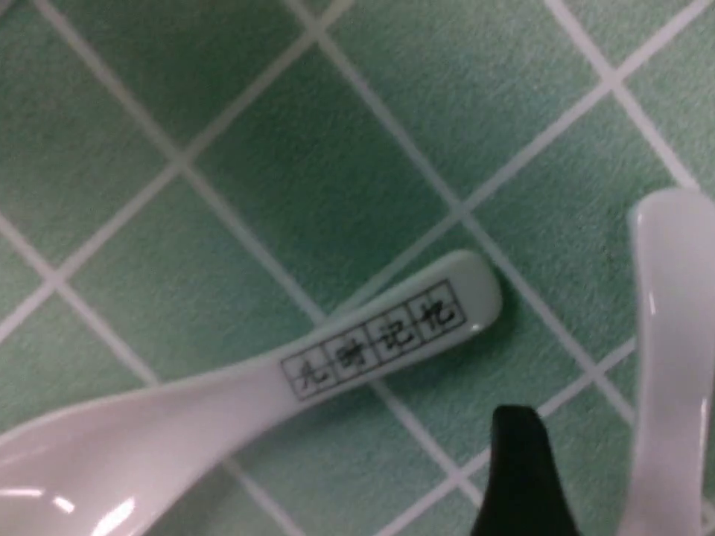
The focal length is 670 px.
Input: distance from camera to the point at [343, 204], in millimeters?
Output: Estimated at 147 mm.
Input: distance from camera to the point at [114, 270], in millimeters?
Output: Estimated at 157 mm.
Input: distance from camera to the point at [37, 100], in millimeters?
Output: Estimated at 151 mm.
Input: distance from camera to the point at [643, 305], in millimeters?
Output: Estimated at 139 mm.
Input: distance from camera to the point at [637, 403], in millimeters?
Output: Estimated at 146 mm.
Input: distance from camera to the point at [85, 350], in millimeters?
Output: Estimated at 161 mm.
